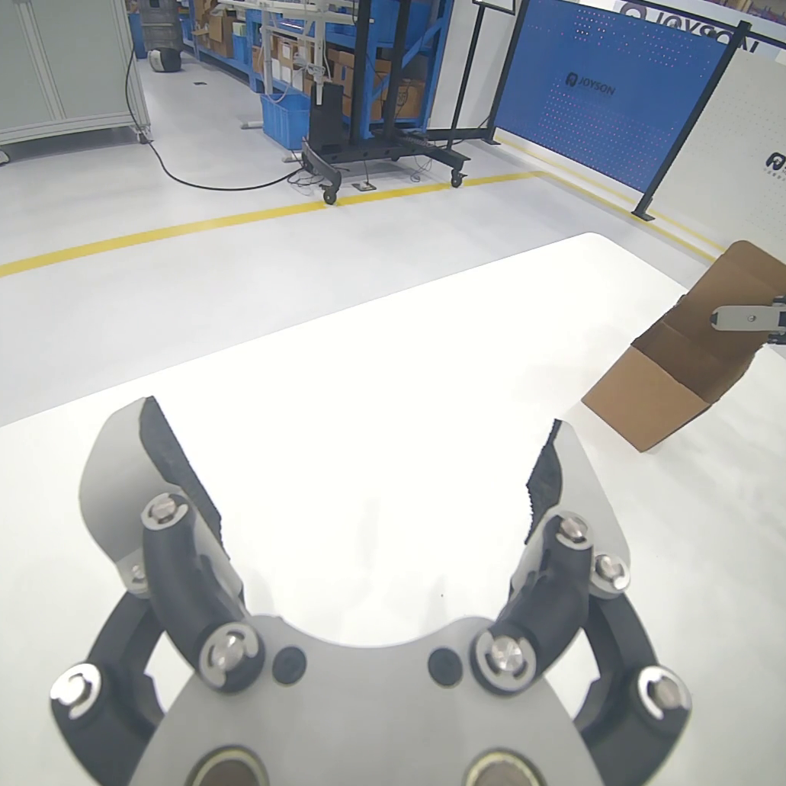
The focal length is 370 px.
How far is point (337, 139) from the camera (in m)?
2.043
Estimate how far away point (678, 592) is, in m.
0.274
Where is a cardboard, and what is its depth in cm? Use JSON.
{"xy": [676, 370], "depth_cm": 34.2}
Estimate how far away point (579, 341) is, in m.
0.459
